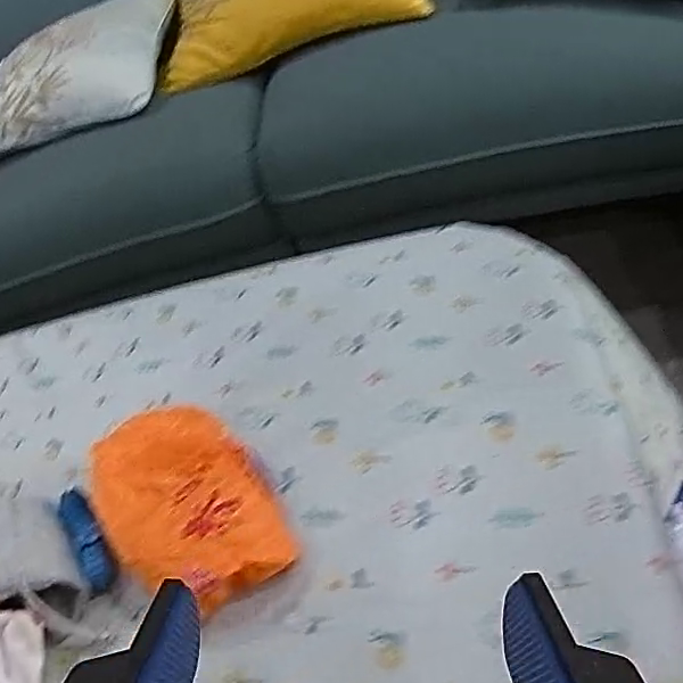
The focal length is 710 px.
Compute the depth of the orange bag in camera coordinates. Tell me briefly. Estimated at 352 millimetres.
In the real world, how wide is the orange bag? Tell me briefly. About 89 millimetres.
